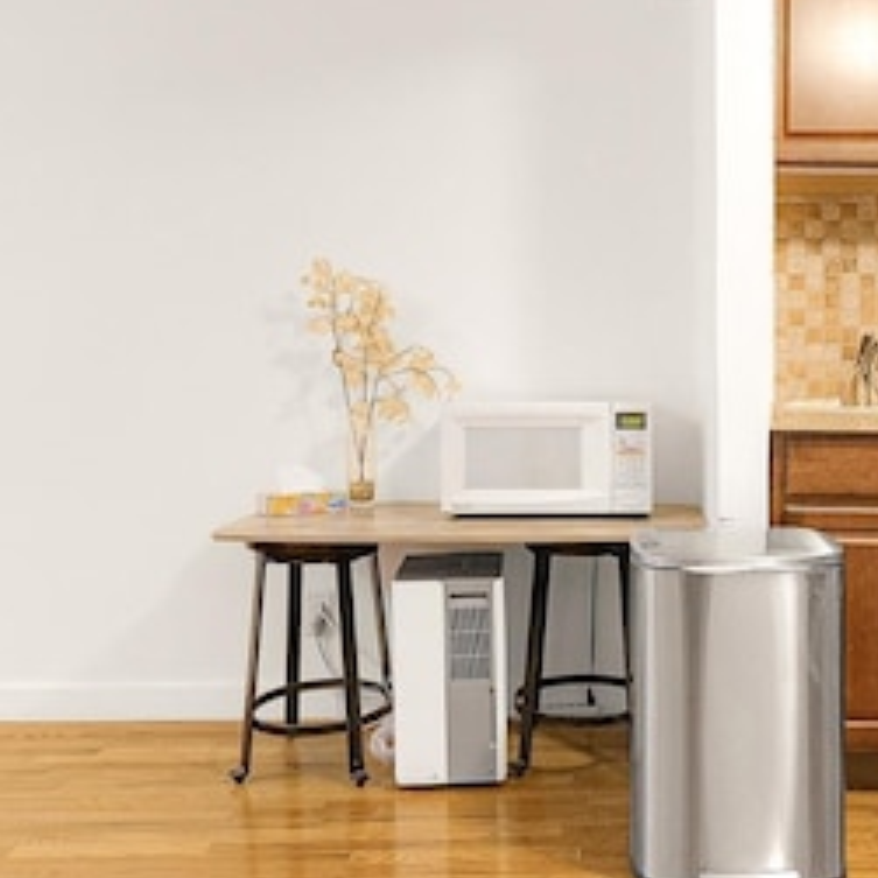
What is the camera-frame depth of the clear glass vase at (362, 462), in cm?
395.0
